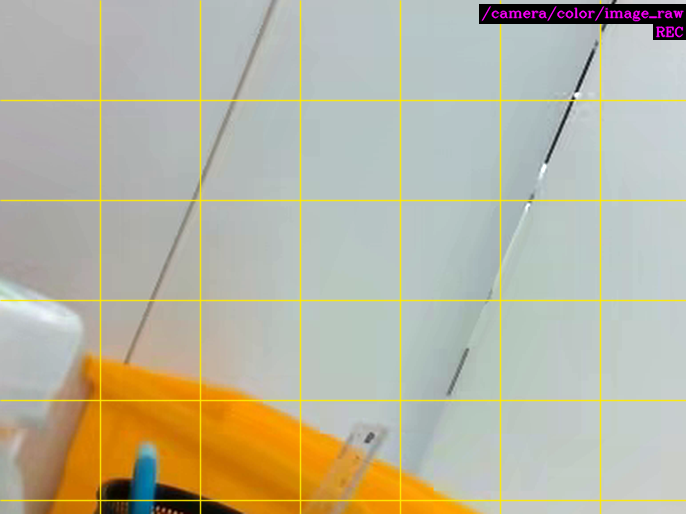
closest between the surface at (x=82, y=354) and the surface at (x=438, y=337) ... The surface at (x=82, y=354).
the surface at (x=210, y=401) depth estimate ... 24.9 inches.
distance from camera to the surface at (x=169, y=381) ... 23.5 inches.
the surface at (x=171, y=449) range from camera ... 20.2 inches.
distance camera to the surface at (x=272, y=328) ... 26.8 inches.
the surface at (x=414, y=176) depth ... 30.2 inches.
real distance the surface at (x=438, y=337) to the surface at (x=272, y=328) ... 9.2 inches.
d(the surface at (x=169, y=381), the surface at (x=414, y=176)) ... 10.2 inches.
